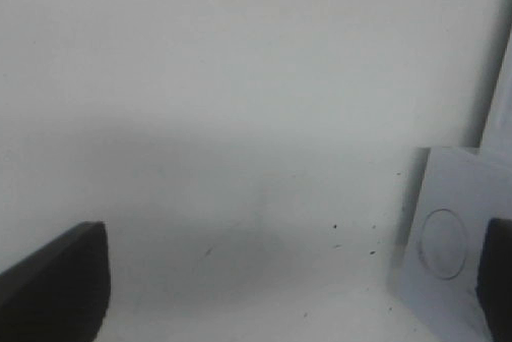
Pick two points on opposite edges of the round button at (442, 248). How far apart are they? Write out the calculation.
Actual span ≈ 3.6 cm
Opposite edges: (442, 210), (442, 278)
Span in the image = 278 - 210 = 68 px
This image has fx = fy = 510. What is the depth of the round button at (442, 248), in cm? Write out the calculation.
Depth = focal length * actual span / span in the image = 510 * 3.6 / 68 = 27.0 cm
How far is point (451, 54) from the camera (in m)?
0.304
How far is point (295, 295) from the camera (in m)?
0.301
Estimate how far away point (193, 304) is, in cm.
27.6
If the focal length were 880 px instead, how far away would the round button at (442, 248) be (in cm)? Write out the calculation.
Depth = focal length * actual span / span in the image = 880 * 3.6 / 68 = 46.6 cm
